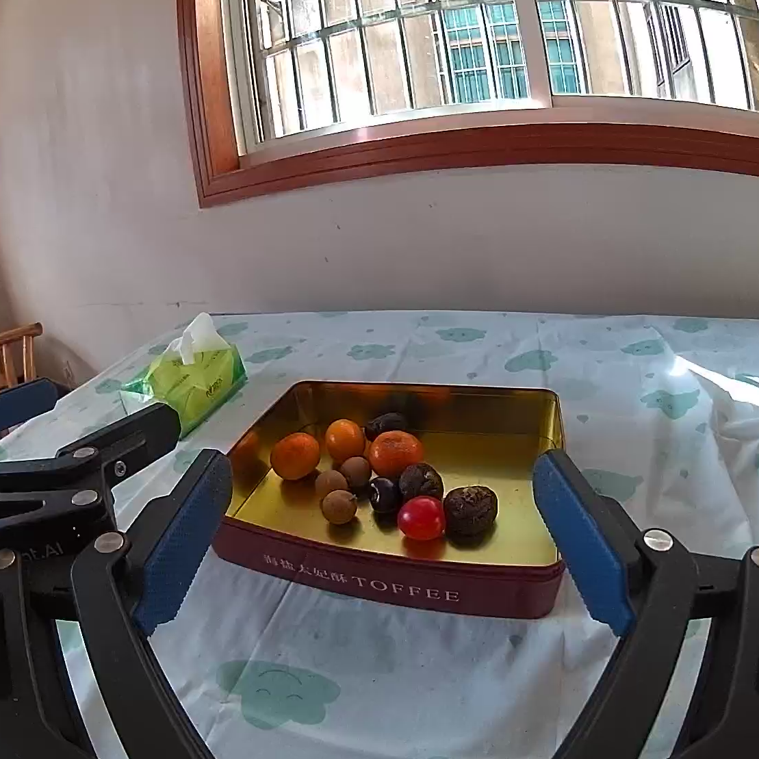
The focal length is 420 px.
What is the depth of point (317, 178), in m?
0.768
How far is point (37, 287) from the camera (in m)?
1.546
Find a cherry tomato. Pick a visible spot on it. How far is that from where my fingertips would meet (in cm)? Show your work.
Where the fingertips would meet: pixel (386, 454), depth ≈ 12.9 cm
Cherry tomato: pixel (421, 517), depth ≈ 25.2 cm
Forward = object depth - fingertip depth = 25.2 - 12.9 = 12.3 cm
Right of the fingertips ≈ 2.4 cm
Down from the fingertips ≈ 7.8 cm
Distance = √(forward² + right² + down²) = √(12.3² + 2.4² + 7.8²) = 14.8 cm
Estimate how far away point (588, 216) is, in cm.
60.9
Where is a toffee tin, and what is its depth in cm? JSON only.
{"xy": [406, 586], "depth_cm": 20.0}
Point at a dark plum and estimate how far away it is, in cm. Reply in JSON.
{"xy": [385, 493], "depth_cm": 28.1}
